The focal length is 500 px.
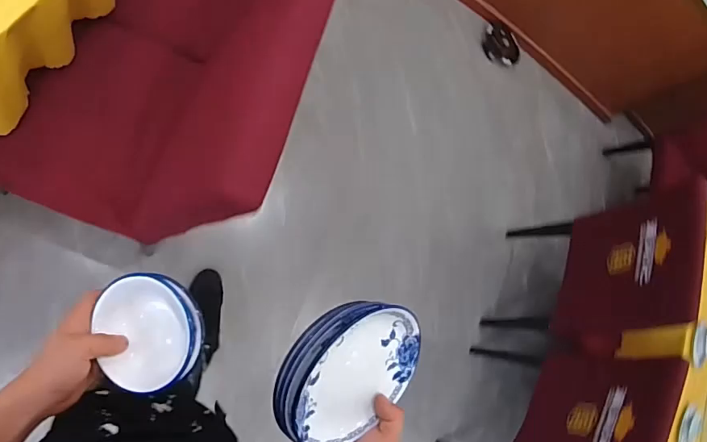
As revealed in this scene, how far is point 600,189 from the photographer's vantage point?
245.7cm

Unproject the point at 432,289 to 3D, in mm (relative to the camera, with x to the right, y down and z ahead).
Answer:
(294, 243, 1793)

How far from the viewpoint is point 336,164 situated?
169.6 cm

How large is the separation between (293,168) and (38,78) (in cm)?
89.4

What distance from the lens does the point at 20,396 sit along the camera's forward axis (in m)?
0.335

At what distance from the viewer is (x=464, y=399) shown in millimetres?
1842

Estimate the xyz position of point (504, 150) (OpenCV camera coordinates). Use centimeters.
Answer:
(66.3, -28.6, 206.8)

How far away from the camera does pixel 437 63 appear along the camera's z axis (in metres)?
1.986

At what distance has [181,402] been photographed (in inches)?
20.99

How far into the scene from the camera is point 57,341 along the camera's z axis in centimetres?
36.8

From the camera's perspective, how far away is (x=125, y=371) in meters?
0.419

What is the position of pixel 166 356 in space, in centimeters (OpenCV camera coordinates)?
(-17.6, 13.4, 44.9)

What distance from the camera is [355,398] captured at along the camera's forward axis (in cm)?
48.6

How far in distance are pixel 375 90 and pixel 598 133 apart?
1.393 metres

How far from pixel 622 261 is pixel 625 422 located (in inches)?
19.12
